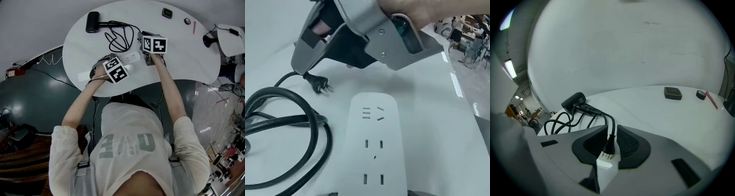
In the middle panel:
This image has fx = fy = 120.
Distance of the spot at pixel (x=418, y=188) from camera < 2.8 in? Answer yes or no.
no
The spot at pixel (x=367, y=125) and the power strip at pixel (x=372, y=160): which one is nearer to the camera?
The power strip at pixel (x=372, y=160) is nearer the lens.
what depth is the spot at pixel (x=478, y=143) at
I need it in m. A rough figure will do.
0.13 m or so.
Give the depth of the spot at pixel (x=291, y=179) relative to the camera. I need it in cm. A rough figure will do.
Somewhere near 9 cm.
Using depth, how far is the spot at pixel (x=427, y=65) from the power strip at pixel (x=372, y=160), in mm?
Around 265 mm, point to point.
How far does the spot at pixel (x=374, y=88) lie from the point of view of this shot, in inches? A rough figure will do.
I'd estimate 8 in.
